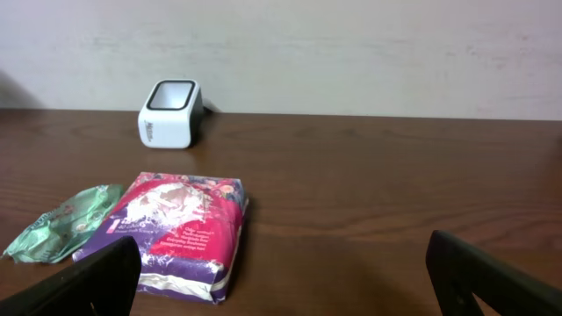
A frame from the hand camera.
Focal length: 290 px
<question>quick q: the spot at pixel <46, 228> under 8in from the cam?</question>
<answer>no</answer>
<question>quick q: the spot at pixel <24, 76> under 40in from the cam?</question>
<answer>yes</answer>
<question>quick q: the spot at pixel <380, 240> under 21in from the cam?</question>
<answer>yes</answer>
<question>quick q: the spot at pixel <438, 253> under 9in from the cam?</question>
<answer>yes</answer>
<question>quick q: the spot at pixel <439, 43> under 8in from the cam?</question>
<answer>no</answer>
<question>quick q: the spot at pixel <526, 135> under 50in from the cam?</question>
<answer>yes</answer>
